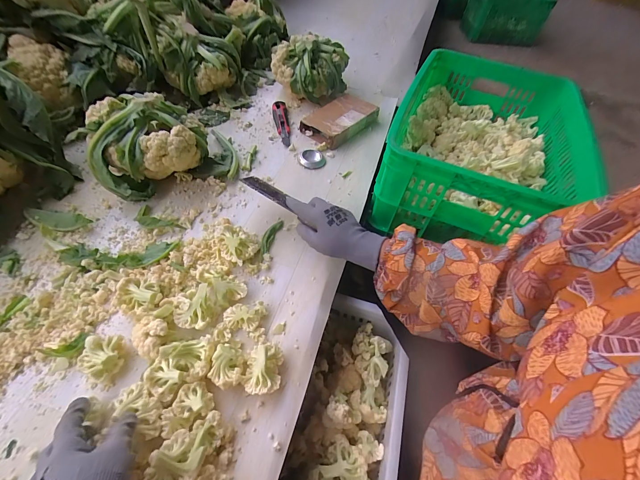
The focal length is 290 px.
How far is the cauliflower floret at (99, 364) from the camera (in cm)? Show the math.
Edges: (105, 336), (105, 387)
Physical span across the line of sight ≈ 6.7 cm
Span in the image = 387 − 336 = 51 px
Depth = focal length × physical span / span in the image = 290 × 6.7 / 51 = 38.1 cm
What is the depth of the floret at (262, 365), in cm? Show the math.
Edges: (262, 343), (262, 394)
Physical span across the line of sight ≈ 6.9 cm
Span in the image = 394 − 343 = 51 px
Depth = focal length × physical span / span in the image = 290 × 6.9 / 51 = 39.2 cm
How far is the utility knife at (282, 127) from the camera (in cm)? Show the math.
Edges: (278, 100), (285, 147)
Physical span across the line of sight ≈ 11.9 cm
Span in the image = √((285 − 278)² + (147 − 100)²) = 48 px
Depth = focal length × physical span / span in the image = 290 × 11.9 / 48 = 71.9 cm
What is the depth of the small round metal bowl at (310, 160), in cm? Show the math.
Edges: (298, 159), (325, 159)
Physical span across the line of sight ≈ 6.3 cm
Span in the image = 325 − 298 = 27 px
Depth = focal length × physical span / span in the image = 290 × 6.3 / 27 = 67.7 cm
